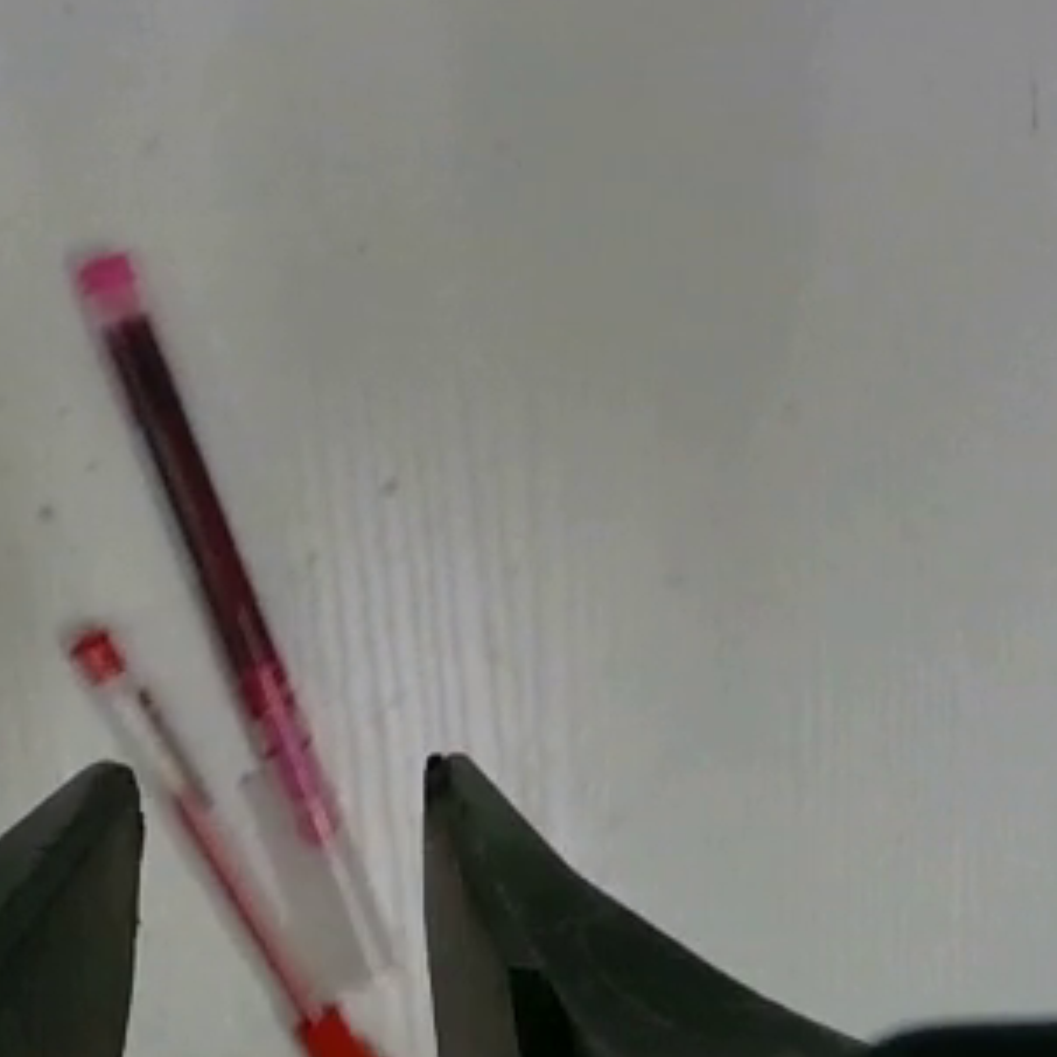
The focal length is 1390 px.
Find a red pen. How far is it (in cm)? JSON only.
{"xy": [316, 862], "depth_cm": 26.1}
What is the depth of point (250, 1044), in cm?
26.2
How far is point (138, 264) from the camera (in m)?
0.242
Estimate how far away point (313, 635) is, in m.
0.256
